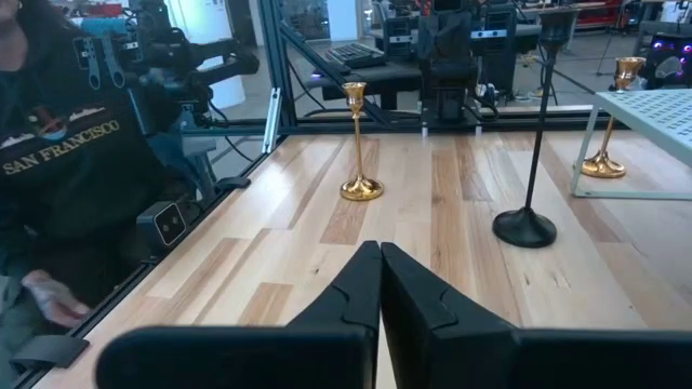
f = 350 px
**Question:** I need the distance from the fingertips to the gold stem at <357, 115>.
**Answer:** 39.4 cm.

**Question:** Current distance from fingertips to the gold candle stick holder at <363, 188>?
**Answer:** 41.8 cm.

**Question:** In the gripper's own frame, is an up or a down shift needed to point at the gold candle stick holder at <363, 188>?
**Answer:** Down.

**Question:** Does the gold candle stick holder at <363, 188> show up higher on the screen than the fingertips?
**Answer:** Yes.

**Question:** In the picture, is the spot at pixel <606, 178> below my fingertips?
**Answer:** No.

